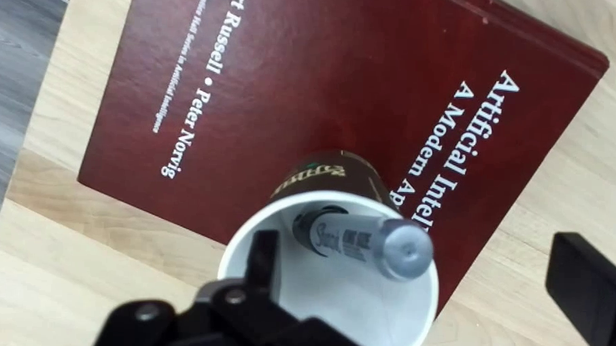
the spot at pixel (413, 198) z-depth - 296 mm
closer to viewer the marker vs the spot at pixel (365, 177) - The marker
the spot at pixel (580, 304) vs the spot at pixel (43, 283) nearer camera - The spot at pixel (580, 304)
